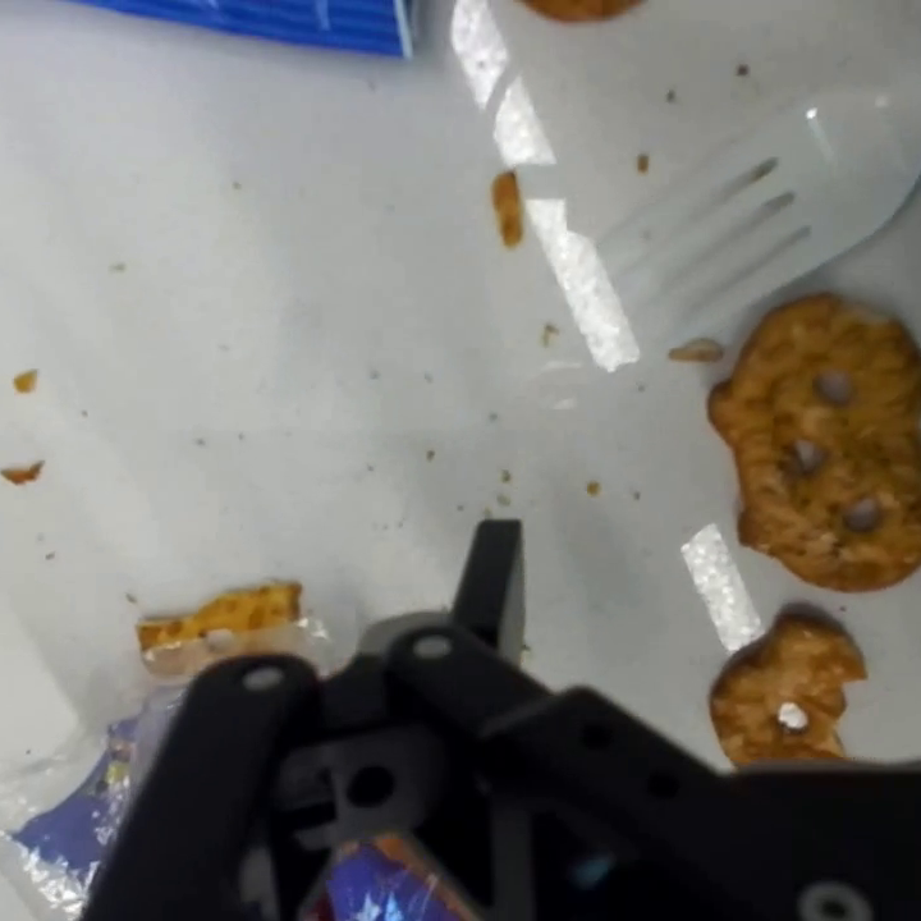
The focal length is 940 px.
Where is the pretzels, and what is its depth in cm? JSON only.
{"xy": [792, 511], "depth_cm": 18.5}
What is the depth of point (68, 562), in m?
0.205
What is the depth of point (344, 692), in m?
0.113
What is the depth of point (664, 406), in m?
0.186
